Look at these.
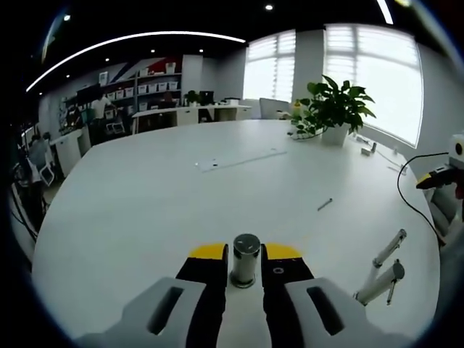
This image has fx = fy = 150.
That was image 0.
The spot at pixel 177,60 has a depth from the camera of 3600mm.
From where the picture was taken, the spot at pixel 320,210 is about 233mm away.
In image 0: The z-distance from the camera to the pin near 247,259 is 100mm.
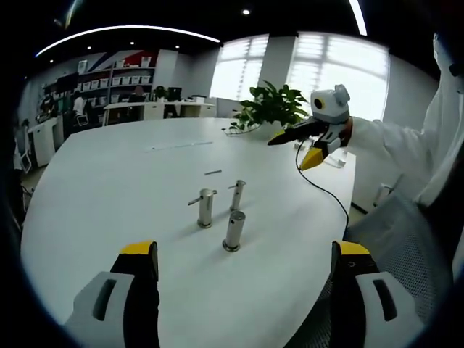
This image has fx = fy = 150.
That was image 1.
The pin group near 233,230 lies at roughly 187mm from the camera.
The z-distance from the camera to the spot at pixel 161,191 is 286mm.
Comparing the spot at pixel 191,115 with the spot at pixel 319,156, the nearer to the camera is the spot at pixel 319,156.
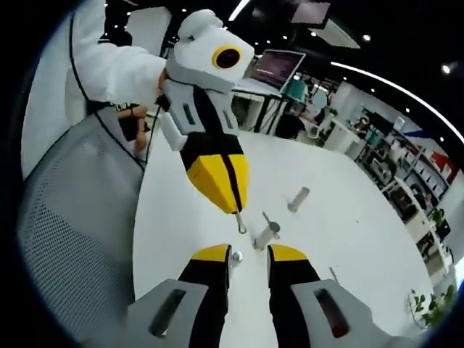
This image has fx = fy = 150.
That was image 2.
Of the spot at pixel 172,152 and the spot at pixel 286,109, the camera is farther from the spot at pixel 286,109.
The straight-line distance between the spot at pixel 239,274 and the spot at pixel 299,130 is 2426mm.
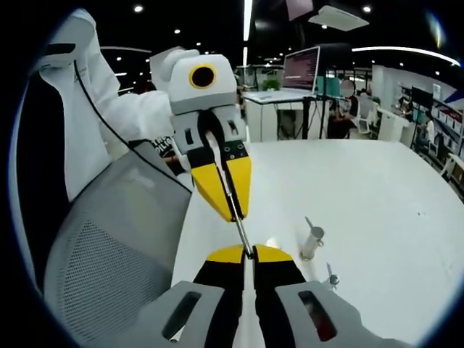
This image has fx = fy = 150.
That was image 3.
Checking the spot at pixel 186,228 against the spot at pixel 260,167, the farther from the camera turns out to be the spot at pixel 260,167.
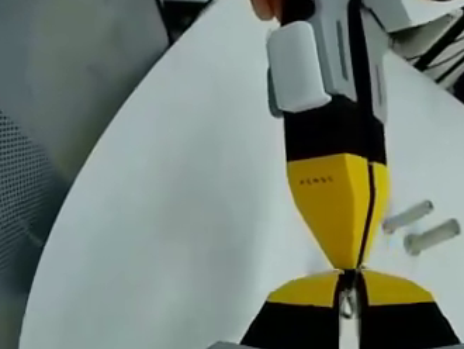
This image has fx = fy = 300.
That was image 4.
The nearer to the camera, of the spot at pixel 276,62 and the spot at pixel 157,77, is the spot at pixel 276,62.
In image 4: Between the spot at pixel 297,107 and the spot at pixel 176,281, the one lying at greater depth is the spot at pixel 176,281.
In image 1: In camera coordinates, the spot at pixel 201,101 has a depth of 3368mm.
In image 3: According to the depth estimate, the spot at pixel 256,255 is 95mm from the camera.
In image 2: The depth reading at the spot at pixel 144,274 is 153mm.
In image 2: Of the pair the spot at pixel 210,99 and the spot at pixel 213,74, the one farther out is the spot at pixel 210,99.
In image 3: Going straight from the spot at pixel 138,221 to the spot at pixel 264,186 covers 279mm.
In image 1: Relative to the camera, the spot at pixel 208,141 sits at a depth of 630mm.
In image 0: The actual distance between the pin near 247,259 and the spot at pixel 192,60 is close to 5651mm.
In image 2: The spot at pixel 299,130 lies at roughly 2261mm from the camera.
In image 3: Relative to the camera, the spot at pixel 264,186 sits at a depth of 356mm.
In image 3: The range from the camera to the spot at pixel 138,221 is 216mm.
